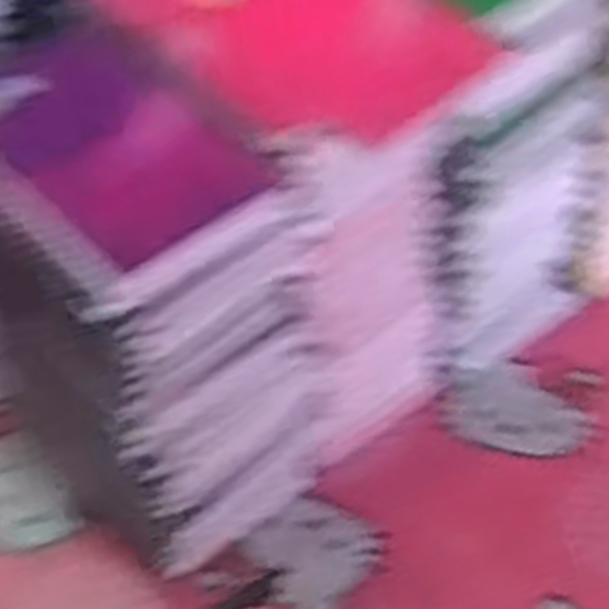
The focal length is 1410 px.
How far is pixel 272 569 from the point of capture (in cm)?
71.1

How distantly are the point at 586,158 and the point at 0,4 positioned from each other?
0.293 m

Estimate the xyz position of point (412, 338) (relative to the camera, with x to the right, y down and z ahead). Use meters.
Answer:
(0.057, 0.018, 0.741)

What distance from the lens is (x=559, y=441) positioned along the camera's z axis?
76.5cm

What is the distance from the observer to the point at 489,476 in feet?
2.463

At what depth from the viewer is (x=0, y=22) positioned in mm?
656

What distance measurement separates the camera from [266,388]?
0.625 meters

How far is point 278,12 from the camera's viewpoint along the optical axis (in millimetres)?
607

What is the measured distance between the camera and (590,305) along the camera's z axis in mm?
816

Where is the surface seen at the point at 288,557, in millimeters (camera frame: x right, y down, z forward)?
(-9, 129, 715)

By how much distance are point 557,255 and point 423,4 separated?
22.4cm

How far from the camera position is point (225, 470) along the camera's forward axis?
637 millimetres

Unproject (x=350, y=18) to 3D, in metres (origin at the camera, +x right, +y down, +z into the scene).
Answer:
(0.020, -0.116, 0.595)

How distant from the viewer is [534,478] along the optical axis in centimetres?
75.2
